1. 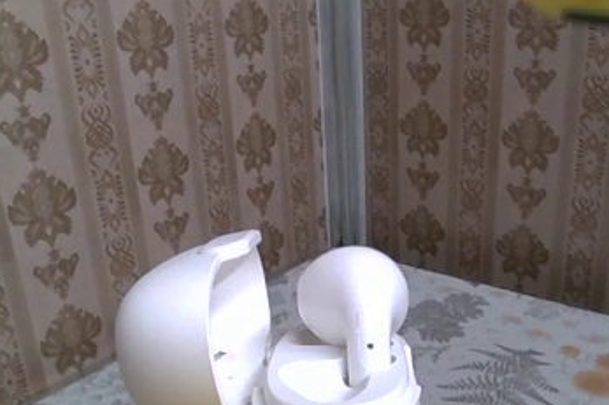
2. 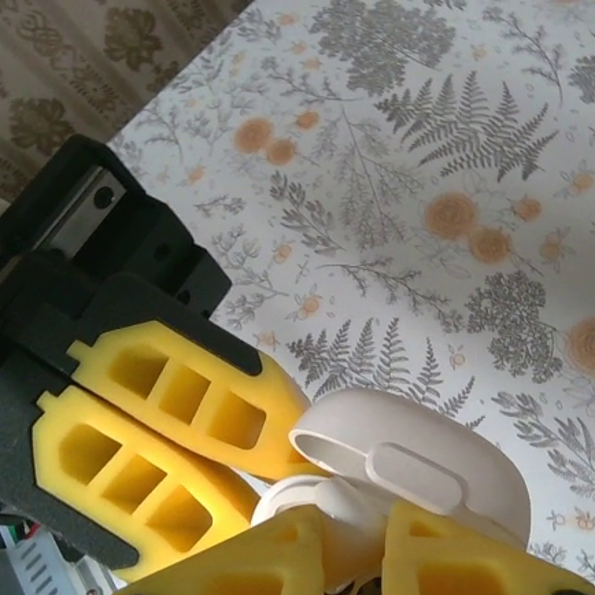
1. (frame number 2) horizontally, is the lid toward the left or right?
right
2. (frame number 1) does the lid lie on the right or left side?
left
